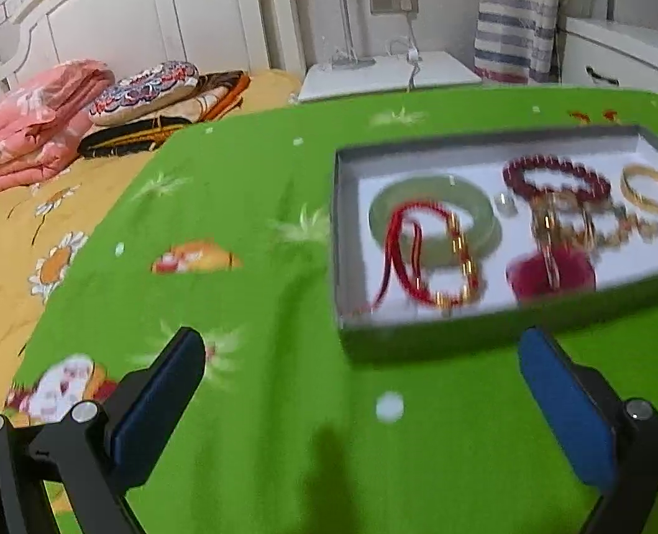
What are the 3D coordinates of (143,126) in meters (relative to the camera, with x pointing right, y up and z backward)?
(-0.514, 0.363, -0.906)

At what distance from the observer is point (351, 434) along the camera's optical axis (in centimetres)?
15.6

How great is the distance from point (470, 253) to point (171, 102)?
3.325 ft

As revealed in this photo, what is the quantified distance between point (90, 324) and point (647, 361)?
33.6cm

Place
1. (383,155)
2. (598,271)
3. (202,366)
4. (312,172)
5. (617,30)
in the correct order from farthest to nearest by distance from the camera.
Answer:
(617,30), (312,172), (383,155), (598,271), (202,366)

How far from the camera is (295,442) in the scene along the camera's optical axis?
0.157 m

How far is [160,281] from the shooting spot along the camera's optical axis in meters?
0.248

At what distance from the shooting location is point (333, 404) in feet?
0.552

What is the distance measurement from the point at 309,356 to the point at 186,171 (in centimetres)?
26.7

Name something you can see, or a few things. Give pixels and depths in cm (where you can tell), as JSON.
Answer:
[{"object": "dark red bead bracelet", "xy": [557, 179]}, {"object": "gold bangle", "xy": [651, 189]}, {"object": "grey tray", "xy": [488, 335], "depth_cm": 16.5}, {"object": "red cord bracelet", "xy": [426, 262]}, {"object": "jade bangle", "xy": [395, 203]}]

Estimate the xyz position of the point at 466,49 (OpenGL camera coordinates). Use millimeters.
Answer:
(509, 808, -1201)

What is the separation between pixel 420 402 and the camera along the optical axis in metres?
0.162

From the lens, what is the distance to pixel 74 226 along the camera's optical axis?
68.0 centimetres

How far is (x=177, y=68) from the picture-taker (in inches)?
38.28

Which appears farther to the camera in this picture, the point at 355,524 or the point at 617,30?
the point at 617,30

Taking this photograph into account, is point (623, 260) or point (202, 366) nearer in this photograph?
point (202, 366)

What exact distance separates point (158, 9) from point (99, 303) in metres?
1.356

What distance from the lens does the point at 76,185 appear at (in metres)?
0.846
